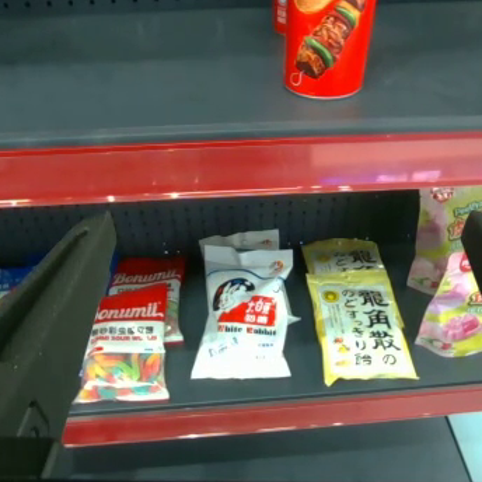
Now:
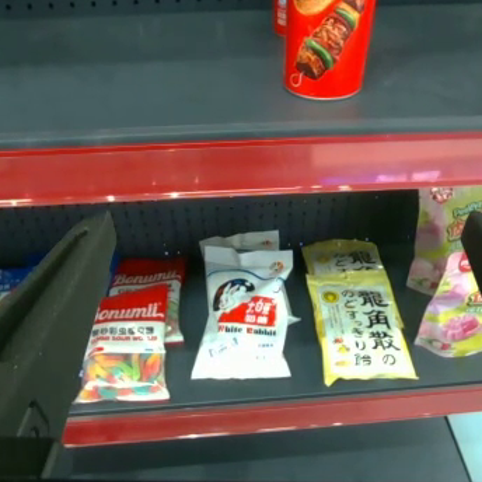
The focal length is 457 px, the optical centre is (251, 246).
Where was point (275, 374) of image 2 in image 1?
[274, 374]
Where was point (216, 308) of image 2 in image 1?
[216, 308]
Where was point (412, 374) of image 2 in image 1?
[413, 374]
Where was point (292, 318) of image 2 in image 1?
[292, 318]
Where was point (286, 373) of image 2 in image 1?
[286, 373]
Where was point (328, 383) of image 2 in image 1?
[328, 383]
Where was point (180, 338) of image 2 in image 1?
[179, 338]
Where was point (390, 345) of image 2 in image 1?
[390, 345]
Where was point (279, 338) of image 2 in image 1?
[279, 337]
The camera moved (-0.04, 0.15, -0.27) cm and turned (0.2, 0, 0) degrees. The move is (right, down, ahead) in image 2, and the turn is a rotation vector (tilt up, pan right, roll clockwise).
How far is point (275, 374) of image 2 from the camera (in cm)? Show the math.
Same point in image 1: (274, 374)
Lens distortion: small
Corrected for the turn = (274, 374) rotated by (-0.2, 0, 0) degrees = (274, 376)
Parallax in y = 376 - 374 = 2 px, too small to triangulate
Depth ≈ 67.7 cm
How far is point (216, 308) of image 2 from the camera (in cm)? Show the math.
Same point in image 1: (216, 308)
Lens distortion: small
Corrected for the turn = (216, 308) rotated by (-0.2, 0, 0) degrees = (216, 310)
Parallax in y = 310 - 308 = 2 px, too small to triangulate
Depth ≈ 71.4 cm
